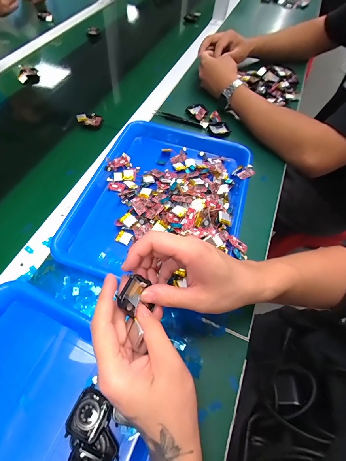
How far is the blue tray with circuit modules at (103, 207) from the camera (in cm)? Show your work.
Opposite edges: (53, 236), (238, 234)
Physical size across the view ≈ 30.9 cm
Size in pixels = √((238 − 53)² + (236 − 234)²) = 185 px
Focal length ≈ 240 px
Depth = focal length × physical size / size in pixels = 240 × 30.9 / 185 = 40.1 cm
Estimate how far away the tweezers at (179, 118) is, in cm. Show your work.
Opposite edges: (154, 113), (203, 126)
Physical size across the view ≈ 11.3 cm
Size in pixels = √((203 − 154)² + (126 − 113)²) = 51 px
Depth = focal length × physical size / size in pixels = 240 × 11.3 / 51 = 53.2 cm
